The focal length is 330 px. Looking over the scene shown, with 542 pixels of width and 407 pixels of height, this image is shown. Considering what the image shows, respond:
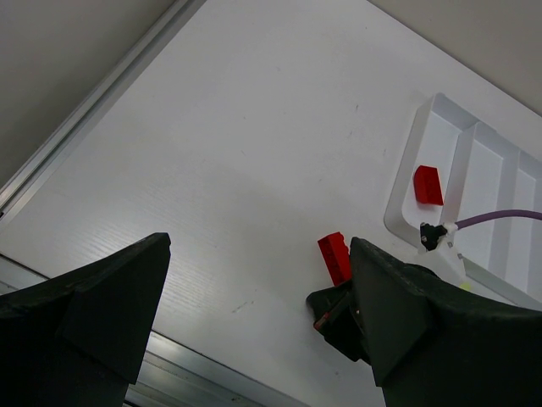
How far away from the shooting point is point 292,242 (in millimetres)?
436

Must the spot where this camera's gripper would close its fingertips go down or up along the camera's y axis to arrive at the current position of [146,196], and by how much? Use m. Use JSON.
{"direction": "up", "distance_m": 0.029}

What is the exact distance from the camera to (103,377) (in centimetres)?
9.3

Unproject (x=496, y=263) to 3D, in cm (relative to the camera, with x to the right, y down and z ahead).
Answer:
(35.6, 8.9, 51.9)

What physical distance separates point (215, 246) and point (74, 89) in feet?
0.90

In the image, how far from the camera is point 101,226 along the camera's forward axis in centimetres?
37.5

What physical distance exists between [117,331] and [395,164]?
50.8cm

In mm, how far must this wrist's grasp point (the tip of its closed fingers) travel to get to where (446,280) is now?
240

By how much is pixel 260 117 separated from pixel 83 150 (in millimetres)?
237

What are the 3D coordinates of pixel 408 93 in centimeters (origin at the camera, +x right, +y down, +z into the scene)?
(24.9, -20.4, 59.9)

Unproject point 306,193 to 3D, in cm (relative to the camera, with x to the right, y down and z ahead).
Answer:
(4.9, -1.8, 46.6)

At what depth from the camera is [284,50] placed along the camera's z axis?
21.37 inches

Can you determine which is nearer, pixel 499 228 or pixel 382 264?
pixel 382 264

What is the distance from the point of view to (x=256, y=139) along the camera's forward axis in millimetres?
471

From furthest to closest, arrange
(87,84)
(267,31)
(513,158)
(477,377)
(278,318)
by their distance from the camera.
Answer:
1. (513,158)
2. (267,31)
3. (87,84)
4. (278,318)
5. (477,377)

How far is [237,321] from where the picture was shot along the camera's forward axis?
1.260ft

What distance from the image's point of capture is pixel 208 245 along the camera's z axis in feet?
1.32

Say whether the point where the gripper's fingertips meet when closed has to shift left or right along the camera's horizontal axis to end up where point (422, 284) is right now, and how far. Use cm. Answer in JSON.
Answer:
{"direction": "right", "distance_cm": 4.7}

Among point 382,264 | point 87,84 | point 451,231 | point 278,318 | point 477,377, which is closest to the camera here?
point 477,377

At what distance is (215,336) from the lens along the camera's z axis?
37.3cm

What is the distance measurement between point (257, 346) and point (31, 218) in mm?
287

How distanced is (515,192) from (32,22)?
722 mm

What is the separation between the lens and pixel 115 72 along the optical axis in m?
0.46

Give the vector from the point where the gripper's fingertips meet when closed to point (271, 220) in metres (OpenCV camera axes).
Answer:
(0.007, 0.001, 0.288)

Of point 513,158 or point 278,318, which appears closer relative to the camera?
point 278,318

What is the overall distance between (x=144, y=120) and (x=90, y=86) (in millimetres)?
101

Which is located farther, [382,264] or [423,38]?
[423,38]
